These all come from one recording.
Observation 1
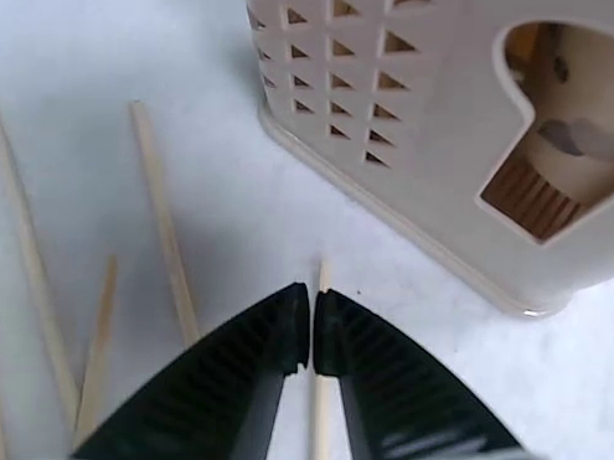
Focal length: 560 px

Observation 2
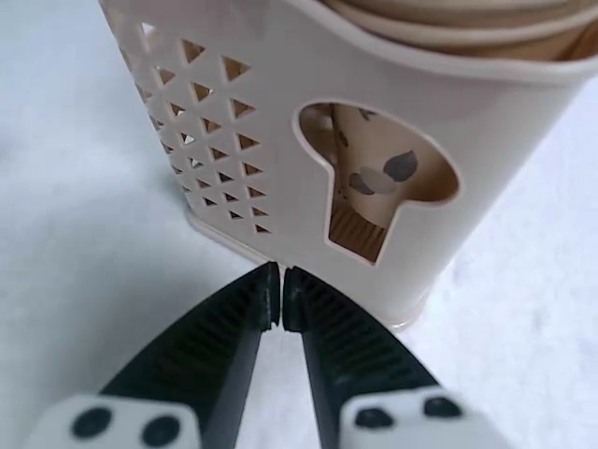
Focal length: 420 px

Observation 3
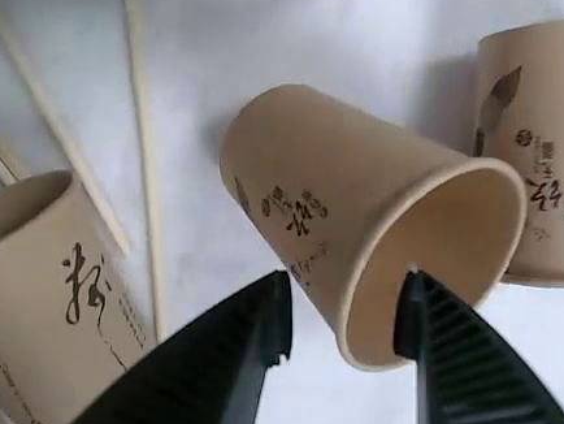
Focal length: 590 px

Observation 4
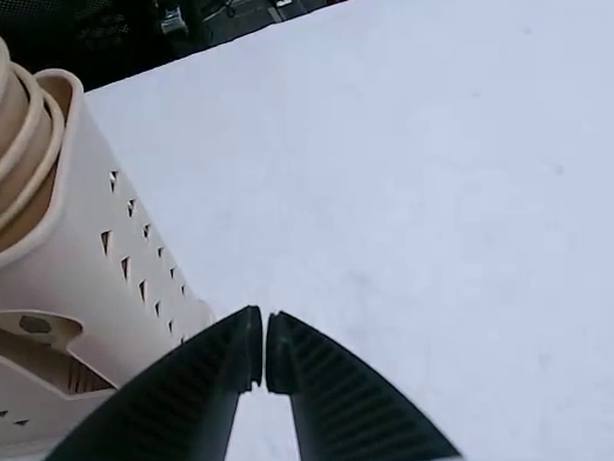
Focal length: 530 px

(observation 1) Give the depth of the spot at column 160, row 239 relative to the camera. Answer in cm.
Around 21.8 centimeters.
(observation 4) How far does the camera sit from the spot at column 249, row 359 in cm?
It's 12.6 centimeters away.
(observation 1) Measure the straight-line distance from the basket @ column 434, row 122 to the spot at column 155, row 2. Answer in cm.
Somewhere around 16.8 centimeters.
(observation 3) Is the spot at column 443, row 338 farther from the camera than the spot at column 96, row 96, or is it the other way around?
The spot at column 96, row 96, I'd say.
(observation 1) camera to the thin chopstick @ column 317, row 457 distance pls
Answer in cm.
I'd say 19.2 centimeters.
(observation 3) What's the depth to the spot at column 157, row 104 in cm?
Somewhere near 24.0 centimeters.
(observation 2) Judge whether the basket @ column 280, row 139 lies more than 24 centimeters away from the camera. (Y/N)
N
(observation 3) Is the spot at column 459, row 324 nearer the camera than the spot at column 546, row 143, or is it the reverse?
The spot at column 459, row 324 is the nearer one.
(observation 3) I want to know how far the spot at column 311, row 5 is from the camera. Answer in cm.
It's 23.1 centimeters away.
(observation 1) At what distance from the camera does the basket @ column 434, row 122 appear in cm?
About 14.2 centimeters.
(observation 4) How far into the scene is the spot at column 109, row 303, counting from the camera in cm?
I'd say 17.1 centimeters.
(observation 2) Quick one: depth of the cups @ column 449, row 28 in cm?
Roughly 8.2 centimeters.
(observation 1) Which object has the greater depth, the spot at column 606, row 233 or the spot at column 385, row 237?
I'd go with the spot at column 385, row 237.
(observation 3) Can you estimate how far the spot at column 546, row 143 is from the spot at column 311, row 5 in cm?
About 10.5 centimeters, straight-line.
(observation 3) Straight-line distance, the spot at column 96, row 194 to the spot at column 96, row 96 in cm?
About 3.9 centimeters.
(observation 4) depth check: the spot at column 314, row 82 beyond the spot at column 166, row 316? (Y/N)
Y
